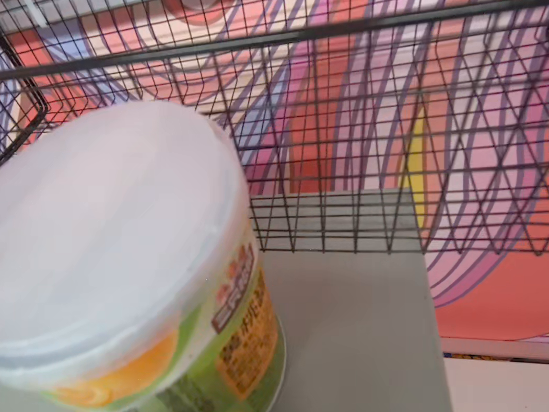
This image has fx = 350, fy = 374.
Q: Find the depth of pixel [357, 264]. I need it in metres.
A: 0.159 m
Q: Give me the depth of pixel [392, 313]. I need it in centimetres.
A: 14.2 cm
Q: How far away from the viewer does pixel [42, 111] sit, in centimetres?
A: 28.3 cm
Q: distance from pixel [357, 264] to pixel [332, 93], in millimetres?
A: 192 mm
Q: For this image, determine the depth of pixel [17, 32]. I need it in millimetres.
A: 257 mm
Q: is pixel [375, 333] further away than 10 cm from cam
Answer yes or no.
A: yes
